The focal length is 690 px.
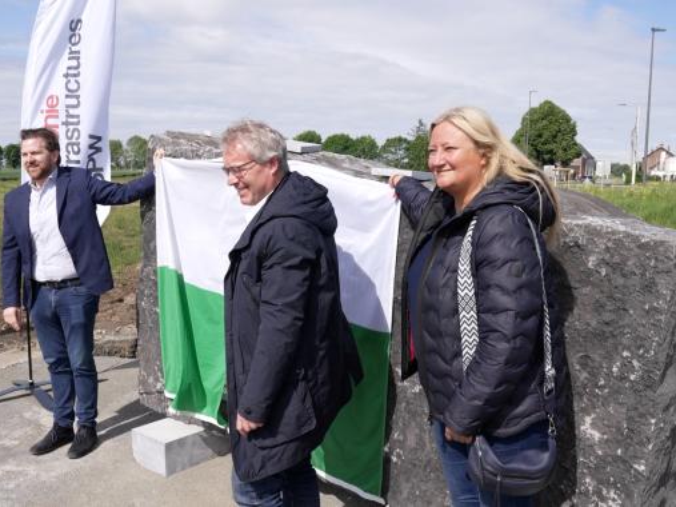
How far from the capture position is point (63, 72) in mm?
5224

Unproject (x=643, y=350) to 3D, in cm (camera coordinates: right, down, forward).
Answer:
(107, 34, 245)

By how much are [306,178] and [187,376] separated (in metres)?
1.96

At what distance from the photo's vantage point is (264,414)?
96.3 inches

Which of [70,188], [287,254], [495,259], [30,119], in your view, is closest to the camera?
[495,259]

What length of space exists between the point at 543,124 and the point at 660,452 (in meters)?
56.5

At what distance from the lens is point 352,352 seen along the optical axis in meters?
2.75

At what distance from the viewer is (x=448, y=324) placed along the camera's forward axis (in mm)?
2142

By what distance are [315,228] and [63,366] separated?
2.47m

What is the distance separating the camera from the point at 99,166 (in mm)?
5281

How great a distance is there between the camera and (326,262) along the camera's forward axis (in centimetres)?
252

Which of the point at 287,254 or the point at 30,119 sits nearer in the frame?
the point at 287,254

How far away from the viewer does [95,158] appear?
208 inches

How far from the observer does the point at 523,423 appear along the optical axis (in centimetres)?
207

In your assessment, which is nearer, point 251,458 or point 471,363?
point 471,363

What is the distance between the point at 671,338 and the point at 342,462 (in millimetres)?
1711

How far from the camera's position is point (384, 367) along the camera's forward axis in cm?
321

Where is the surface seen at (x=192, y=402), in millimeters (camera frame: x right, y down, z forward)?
(-874, 894, 4125)

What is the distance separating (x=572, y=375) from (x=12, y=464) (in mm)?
3253

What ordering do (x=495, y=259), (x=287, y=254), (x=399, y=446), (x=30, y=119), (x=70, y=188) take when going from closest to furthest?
(x=495, y=259), (x=287, y=254), (x=399, y=446), (x=70, y=188), (x=30, y=119)

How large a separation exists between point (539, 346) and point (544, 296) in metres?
0.15

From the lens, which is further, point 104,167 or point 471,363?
point 104,167

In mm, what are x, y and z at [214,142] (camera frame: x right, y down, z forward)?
(-768, -690, 4252)
